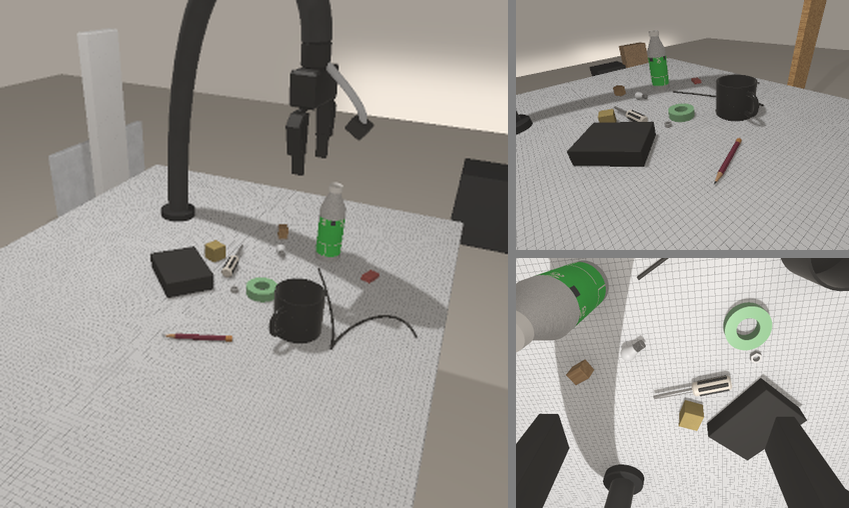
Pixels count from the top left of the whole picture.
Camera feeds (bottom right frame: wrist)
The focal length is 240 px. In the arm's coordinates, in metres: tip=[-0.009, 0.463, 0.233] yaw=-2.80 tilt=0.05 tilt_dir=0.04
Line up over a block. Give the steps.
Block: pixel (580, 372)
Going straight down, the gripper lands at: (679, 295)
Error right in the image: about -0.148 m
Error up in the image: about -0.112 m
Image right, in the arm's axes = (cos(yaw), sin(yaw)) = (cos(-2.80), sin(-2.80)) = (-0.942, -0.335)
Image up, in the arm's axes = (-sin(yaw), cos(yaw)) = (0.335, -0.942)
Move = error right * image right + error up * image up = -0.148 * (-0.942, -0.335) + (-0.112) * (0.335, -0.942) = (0.102, 0.155) m
New position = tip + move = (-0.009, 0.463) + (0.102, 0.155) = (0.093, 0.618) m
Distance to move = sqrt(0.102^2 + 0.155^2) = 0.186 m
Already lined up (within 0.02 m)? 0.186 >= 0.02, so no
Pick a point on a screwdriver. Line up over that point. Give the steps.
Screwdriver: pixel (703, 387)
Going straight down, the gripper lands at: (679, 295)
Error right in the image: about 0.043 m
Error up in the image: about -0.135 m
Image right, in the arm's axes = (cos(yaw), sin(yaw)) = (cos(-2.80), sin(-2.80)) = (-0.942, -0.335)
Image up, in the arm's axes = (-sin(yaw), cos(yaw)) = (0.335, -0.942)
Move = error right * image right + error up * image up = 0.043 * (-0.942, -0.335) + (-0.135) * (0.335, -0.942) = (-0.086, 0.113) m
New position = tip + move = (-0.009, 0.463) + (-0.086, 0.113) = (-0.095, 0.576) m
Distance to move = sqrt((-0.086)^2 + 0.113^2) = 0.142 m
Already lined up (within 0.02 m)? 0.142 >= 0.02, so no
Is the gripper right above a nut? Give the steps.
Nut: pixel (757, 359)
Going straight down, the gripper lands at: (679, 295)
Error right in the image: about 0.123 m
Error up in the image: about -0.092 m
Image right, in the arm's axes = (cos(yaw), sin(yaw)) = (cos(-2.80), sin(-2.80)) = (-0.942, -0.335)
Image up, in the arm's axes = (-sin(yaw), cos(yaw)) = (0.335, -0.942)
Move = error right * image right + error up * image up = 0.123 * (-0.942, -0.335) + (-0.092) * (0.335, -0.942) = (-0.147, 0.045) m
New position = tip + move = (-0.009, 0.463) + (-0.147, 0.045) = (-0.156, 0.508) m
Distance to move = sqrt((-0.147)^2 + 0.045^2) = 0.154 m
Lined up (within 0.02 m)? 0.154 >= 0.02, so no
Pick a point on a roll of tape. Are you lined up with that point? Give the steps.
Roll of tape: pixel (752, 337)
Going straight down, the gripper lands at: (679, 295)
Error right in the image: about 0.105 m
Error up in the image: about -0.050 m
Image right, in the arm's axes = (cos(yaw), sin(yaw)) = (cos(-2.80), sin(-2.80)) = (-0.942, -0.335)
Image up, in the arm's axes = (-sin(yaw), cos(yaw)) = (0.335, -0.942)
Move = error right * image right + error up * image up = 0.105 * (-0.942, -0.335) + (-0.050) * (0.335, -0.942) = (-0.116, 0.012) m
New position = tip + move = (-0.009, 0.463) + (-0.116, 0.012) = (-0.125, 0.475) m
Distance to move = sqrt((-0.116)^2 + 0.012^2) = 0.117 m
Lined up (within 0.02 m)? 0.117 >= 0.02, so no
